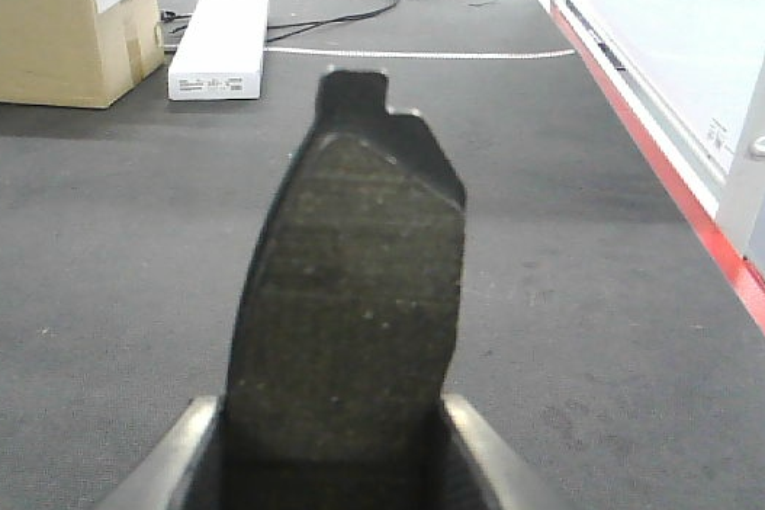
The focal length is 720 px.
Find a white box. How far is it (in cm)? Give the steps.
Pixel: (215, 66)
Endpoints: (179, 45), (263, 45)
Size in the image = 263 - 179 = 84 px
Actual size ~ 13.8 cm
Depth = focal length * actual size / size in the image = 720 * 13.8 / 84 = 118.3 cm
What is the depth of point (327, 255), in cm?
11.2
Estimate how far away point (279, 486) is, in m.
0.122
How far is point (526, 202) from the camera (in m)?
0.808
